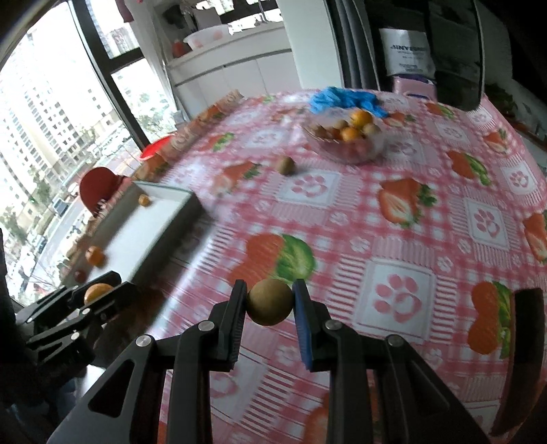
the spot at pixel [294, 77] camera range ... 1.107 m
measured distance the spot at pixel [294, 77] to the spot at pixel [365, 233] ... 1.377 m
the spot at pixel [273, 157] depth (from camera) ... 0.336 m
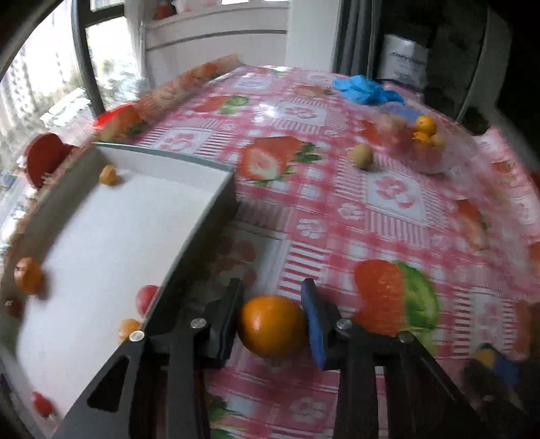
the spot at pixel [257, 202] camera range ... 0.170 m
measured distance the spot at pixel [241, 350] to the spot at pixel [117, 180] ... 0.210 m
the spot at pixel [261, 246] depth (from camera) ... 0.148 m
